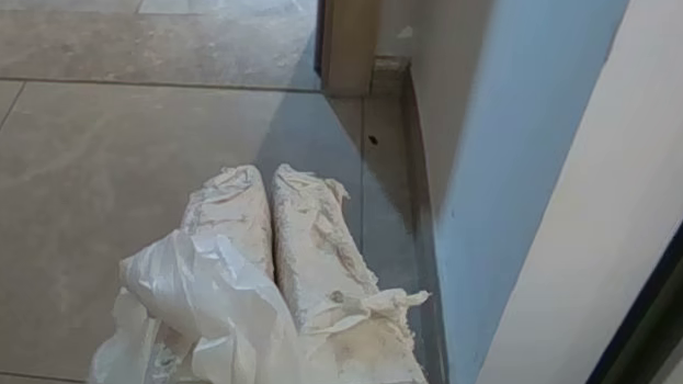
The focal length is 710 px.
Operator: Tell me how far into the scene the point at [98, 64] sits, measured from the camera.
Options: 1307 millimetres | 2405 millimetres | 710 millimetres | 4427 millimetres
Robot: 1307 millimetres
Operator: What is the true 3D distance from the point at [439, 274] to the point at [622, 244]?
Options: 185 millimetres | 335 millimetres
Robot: 335 millimetres
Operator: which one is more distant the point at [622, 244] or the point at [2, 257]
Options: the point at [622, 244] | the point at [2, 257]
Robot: the point at [2, 257]
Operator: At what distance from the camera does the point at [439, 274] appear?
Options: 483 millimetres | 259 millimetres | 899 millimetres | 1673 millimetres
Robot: 899 millimetres
